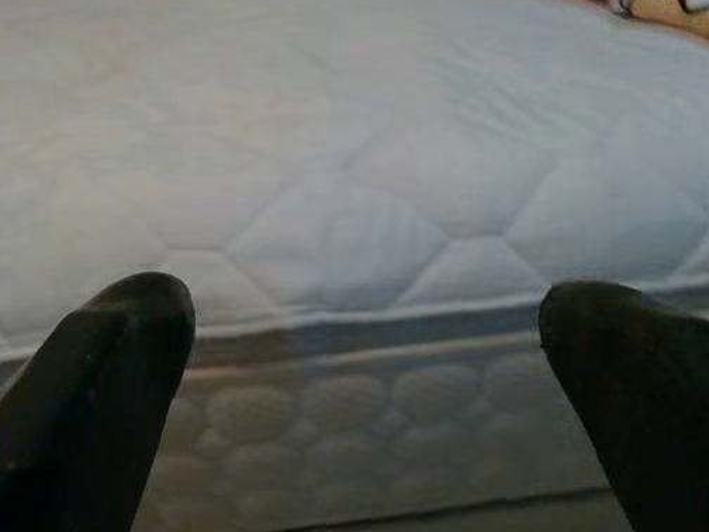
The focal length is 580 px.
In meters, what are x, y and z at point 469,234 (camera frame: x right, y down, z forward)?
(0.076, -0.021, 0.384)

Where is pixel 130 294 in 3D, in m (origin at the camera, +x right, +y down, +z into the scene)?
(-0.034, 0.004, 0.086)

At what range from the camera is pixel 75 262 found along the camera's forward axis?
354mm

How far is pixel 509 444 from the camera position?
454 mm

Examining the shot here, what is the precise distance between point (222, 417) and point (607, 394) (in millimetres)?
329

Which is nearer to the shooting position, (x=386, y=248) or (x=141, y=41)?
(x=386, y=248)

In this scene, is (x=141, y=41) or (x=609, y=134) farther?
(x=141, y=41)

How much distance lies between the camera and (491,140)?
437 mm

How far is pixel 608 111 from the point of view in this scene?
18.20 inches

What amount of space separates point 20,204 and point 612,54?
519 mm

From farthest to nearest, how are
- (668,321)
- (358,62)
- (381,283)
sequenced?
(358,62)
(381,283)
(668,321)

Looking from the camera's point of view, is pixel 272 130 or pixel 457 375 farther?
pixel 272 130

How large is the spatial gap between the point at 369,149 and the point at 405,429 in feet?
0.676

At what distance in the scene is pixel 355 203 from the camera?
15.37 inches

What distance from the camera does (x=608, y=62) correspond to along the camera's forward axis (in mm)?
526

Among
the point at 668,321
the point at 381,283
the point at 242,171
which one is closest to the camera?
the point at 668,321

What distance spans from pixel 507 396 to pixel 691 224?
6.80 inches

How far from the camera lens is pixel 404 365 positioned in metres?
0.380

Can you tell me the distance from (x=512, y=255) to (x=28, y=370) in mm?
347

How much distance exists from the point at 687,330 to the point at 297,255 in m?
0.302

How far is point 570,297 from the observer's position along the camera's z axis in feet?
0.323

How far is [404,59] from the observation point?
21.55 inches

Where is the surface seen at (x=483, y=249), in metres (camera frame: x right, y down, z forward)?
(0.084, -0.011, 0.381)
